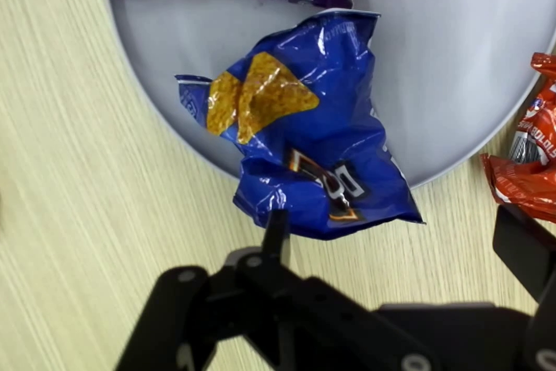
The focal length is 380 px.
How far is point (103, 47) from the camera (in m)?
0.249
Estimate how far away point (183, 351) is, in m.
0.082
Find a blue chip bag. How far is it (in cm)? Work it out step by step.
Pixel: (286, 105)
Endpoints: (274, 33), (317, 238)
Size in the image = sqrt((317 - 274)**2 + (238 - 33)**2) = 209 px
True size ~ 11.6 cm
Depth = focal length * true size / size in the image = 380 * 11.6 / 209 = 21.1 cm
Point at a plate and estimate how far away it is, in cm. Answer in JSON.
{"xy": [455, 43], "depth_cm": 23.6}
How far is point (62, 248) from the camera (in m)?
0.298
